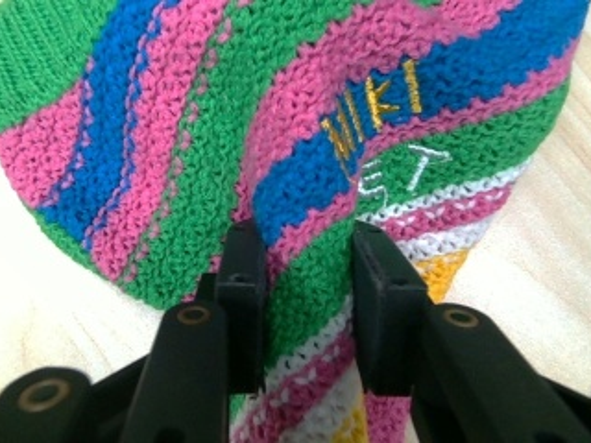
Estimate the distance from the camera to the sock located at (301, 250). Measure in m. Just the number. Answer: 0.085
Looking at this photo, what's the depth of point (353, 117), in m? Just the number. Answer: 0.091
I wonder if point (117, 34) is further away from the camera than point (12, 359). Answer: no
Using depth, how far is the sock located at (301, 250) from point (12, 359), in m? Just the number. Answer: 0.095
